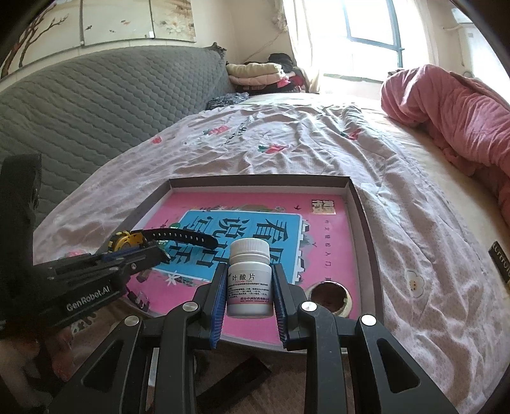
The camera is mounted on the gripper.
From the point of view of a person staring straight into this camera, is the grey quilted headboard at (107,112) toward their right or left? Return JSON.
Answer:
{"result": "right"}
After turning this image 90 degrees to the right, is the grey quilted headboard at (107,112) in the top or bottom half? Return JSON.
Answer:
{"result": "top"}
